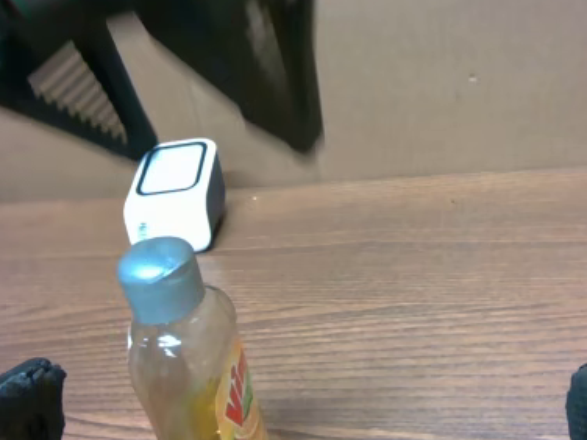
Question: Camera distance of pixel 461,116?
Answer: About 57.3 centimeters

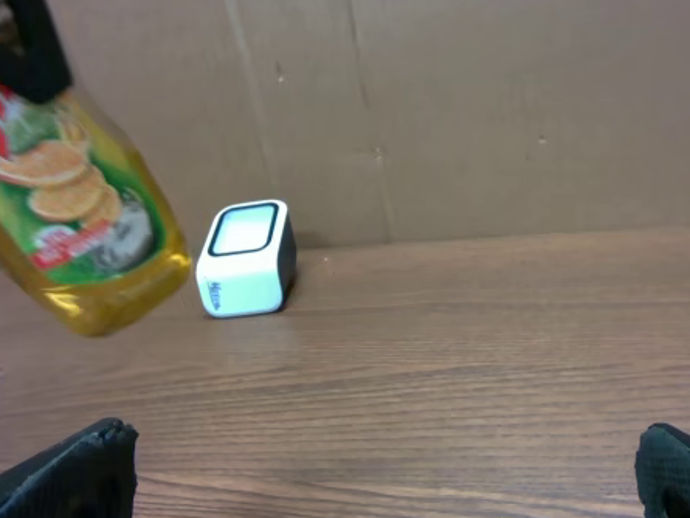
Question: Camera distance of pixel 13,123?
Answer: About 17.7 centimeters

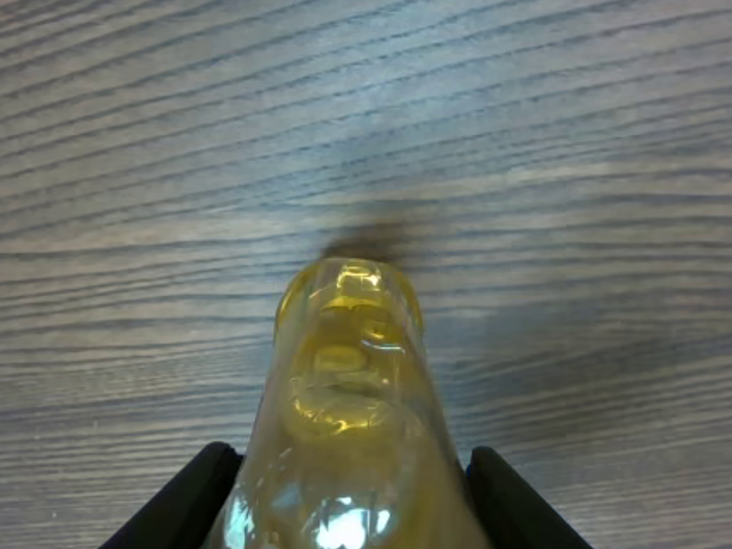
Question: Camera distance of pixel 546,226?
Answer: About 21.6 centimeters

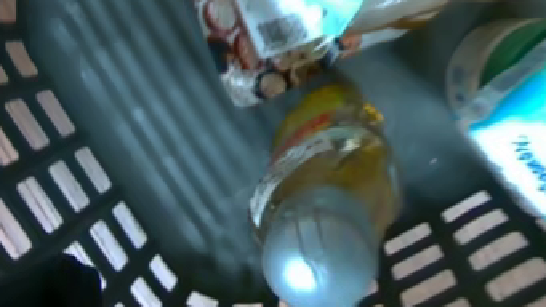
Question: Camera distance of pixel 135,18?
Answer: About 29.0 centimeters

